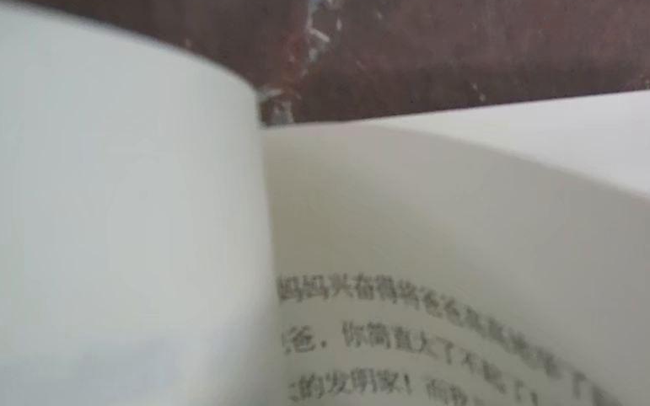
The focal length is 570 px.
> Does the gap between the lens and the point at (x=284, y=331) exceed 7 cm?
Yes
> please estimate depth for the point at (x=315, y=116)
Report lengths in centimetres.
About 11.3 cm
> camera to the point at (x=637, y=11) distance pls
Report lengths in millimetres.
About 136 mm
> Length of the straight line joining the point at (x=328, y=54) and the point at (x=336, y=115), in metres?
About 0.011 m
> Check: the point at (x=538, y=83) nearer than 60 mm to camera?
No
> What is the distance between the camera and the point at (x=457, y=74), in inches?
About 4.8 in
